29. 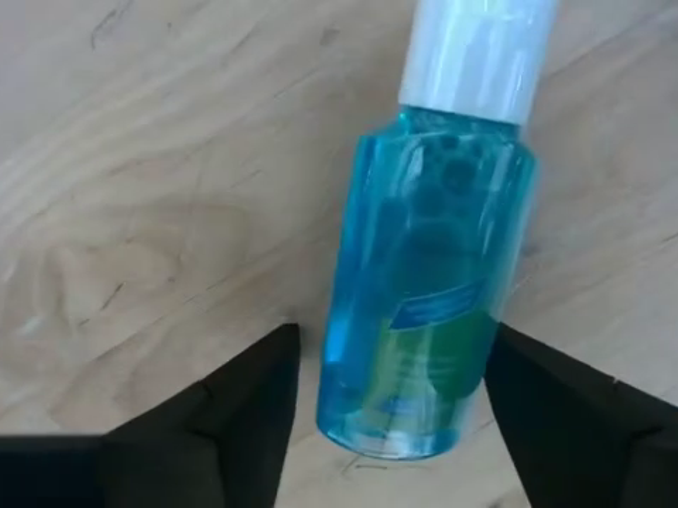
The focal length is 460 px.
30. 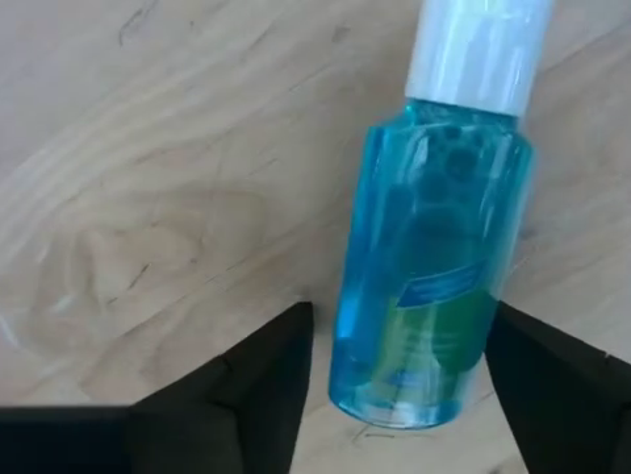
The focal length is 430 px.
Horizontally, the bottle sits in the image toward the right.
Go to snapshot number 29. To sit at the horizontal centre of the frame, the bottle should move left.
